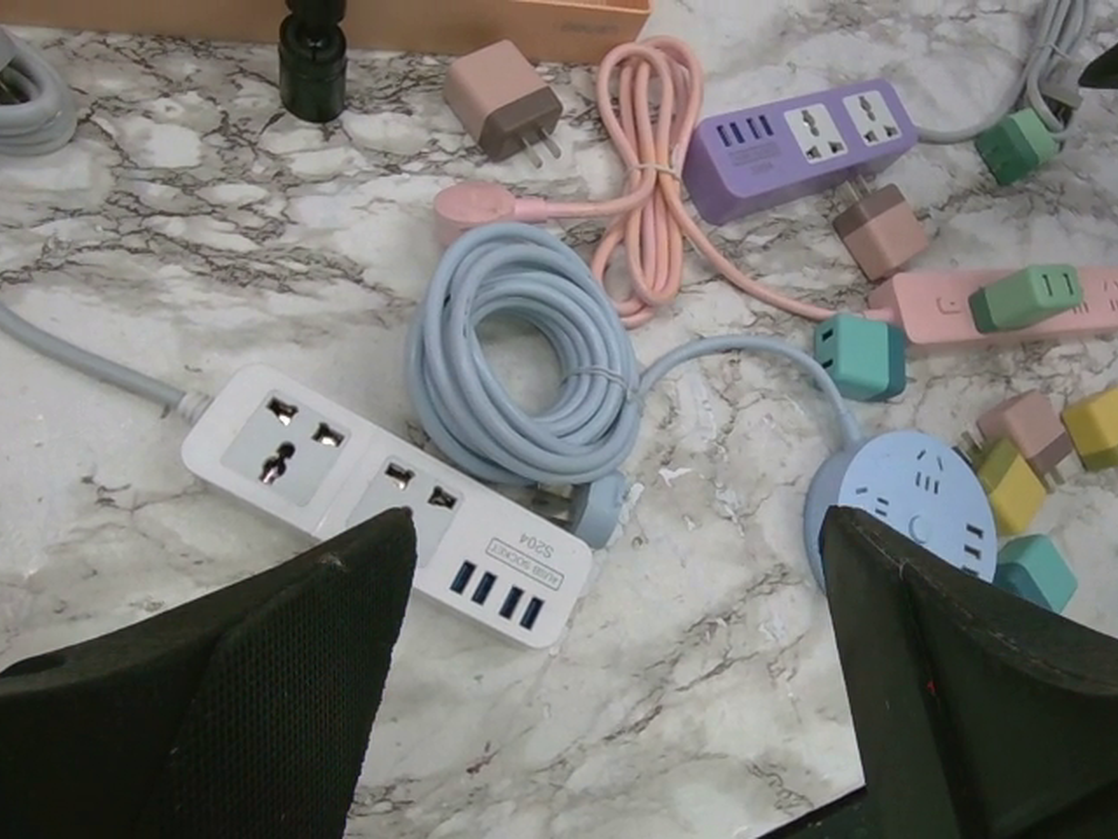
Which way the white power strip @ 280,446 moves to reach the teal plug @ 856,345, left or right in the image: right.
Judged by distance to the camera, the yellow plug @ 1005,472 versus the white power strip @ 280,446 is farther.
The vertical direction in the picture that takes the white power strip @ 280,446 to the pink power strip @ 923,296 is up.
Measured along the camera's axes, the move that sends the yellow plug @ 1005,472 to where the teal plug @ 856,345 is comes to 9 cm to the left, 7 cm up and 2 cm back.
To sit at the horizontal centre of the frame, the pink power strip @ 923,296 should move left.
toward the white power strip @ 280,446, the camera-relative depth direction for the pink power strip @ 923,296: closer
